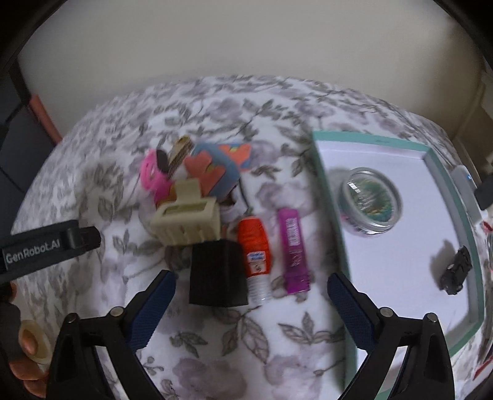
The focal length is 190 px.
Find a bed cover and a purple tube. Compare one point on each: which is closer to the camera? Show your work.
Bed cover: pixel (234, 335), depth ≈ 13.9 cm
Purple tube: pixel (294, 249), depth ≈ 16.0 cm
Comparison: 13.9 < 16.0
Answer: bed cover
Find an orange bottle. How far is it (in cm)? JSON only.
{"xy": [255, 258], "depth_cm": 15.1}
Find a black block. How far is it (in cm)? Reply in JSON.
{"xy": [218, 273], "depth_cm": 12.9}
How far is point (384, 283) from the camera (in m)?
0.14
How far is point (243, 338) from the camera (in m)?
0.14
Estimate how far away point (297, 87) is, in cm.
32.0
